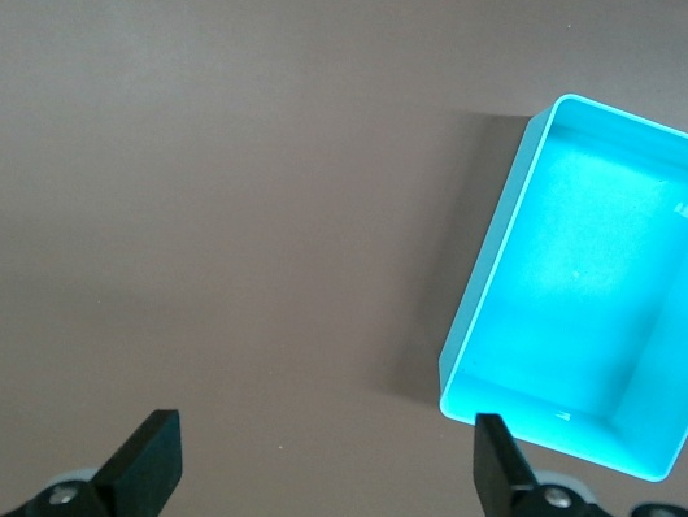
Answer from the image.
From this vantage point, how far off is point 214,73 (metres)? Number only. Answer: 0.535
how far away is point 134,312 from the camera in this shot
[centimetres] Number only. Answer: 59.5
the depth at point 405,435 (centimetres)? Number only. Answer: 60.5
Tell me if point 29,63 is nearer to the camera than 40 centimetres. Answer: no
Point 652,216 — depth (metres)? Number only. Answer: 0.530
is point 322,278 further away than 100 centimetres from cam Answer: no
